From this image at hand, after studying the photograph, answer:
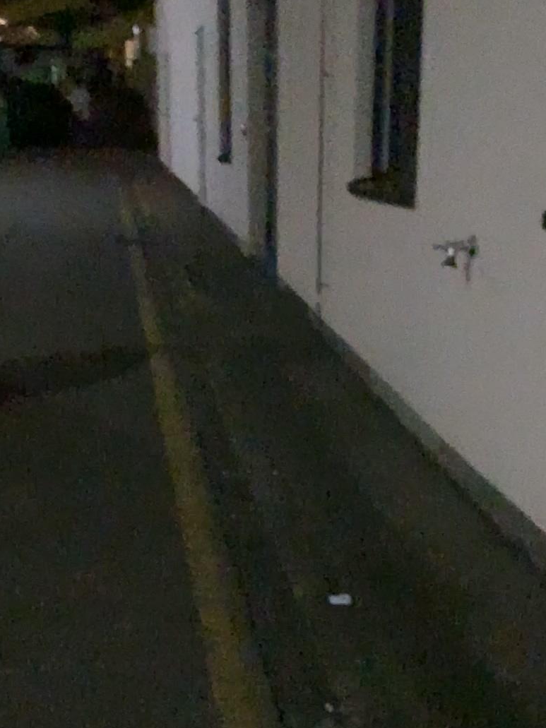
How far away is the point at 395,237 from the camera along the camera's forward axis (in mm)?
4618

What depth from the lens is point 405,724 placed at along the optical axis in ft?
8.19

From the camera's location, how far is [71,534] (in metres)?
3.61

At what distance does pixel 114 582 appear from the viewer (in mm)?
3269

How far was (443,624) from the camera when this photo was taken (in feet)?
9.73

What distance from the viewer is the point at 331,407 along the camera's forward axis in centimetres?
492

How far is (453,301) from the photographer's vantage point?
392cm

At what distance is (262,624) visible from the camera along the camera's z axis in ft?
9.98

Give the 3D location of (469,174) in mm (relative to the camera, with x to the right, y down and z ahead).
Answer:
(633, -611, 3670)

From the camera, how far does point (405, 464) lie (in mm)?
4186
